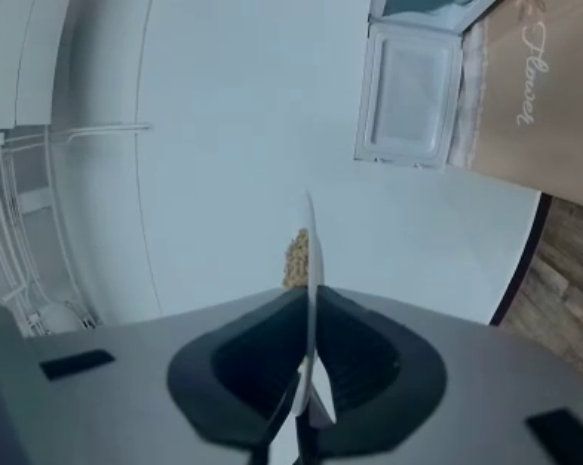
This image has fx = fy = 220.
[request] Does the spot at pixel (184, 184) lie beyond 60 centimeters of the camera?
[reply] Yes.
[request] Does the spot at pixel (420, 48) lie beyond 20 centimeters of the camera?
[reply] Yes.
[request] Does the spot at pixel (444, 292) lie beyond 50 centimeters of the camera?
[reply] Yes.
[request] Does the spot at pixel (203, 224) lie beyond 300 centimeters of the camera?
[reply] No.
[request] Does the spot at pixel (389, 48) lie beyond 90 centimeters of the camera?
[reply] No.
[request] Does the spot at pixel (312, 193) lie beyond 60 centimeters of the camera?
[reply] Yes.
